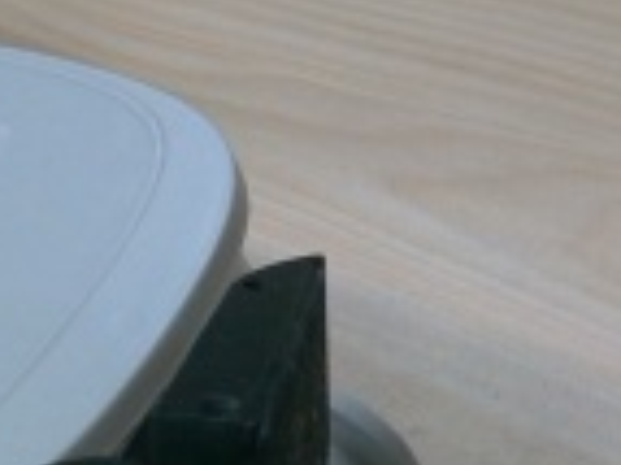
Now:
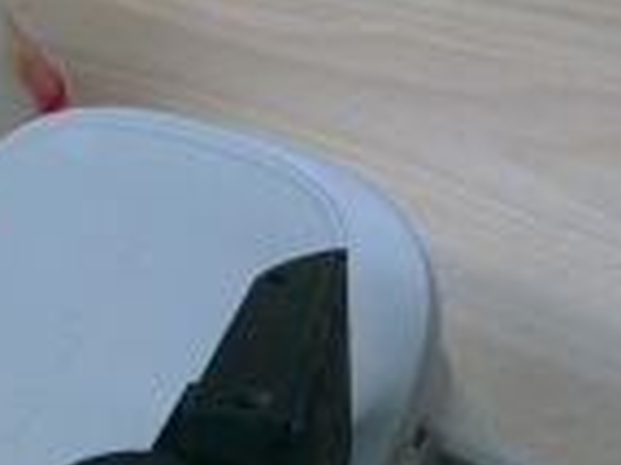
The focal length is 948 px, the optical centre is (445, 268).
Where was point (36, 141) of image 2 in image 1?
out of view
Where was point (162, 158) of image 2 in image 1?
[6, 89]
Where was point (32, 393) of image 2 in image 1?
out of view
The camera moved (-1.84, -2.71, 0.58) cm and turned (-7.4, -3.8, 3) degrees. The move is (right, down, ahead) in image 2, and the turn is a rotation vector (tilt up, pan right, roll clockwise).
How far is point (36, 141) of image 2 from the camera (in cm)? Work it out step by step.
Match in image 1: out of view, so can't triangulate
Depth: about 14.8 cm
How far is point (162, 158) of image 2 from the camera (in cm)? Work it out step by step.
Match in image 1: (6, 89)
Lens distortion: small
With the camera's turn undone = (6, 89) rotated by (7.4, 3.8, -3) degrees = (56, -12)
Shift in y = -12 - 158 = -170 px
Pixels from centre = -12 - 268 = -280 px
Depth = (focal length * move down - pixels from centre * move ahead) / shift = (948 * (-2.71) - (-280) * 0.58) / (-170) = (-2569.08 - (-162.4)) / (-170) = -2406.68 / (-170) = 14.2 cm
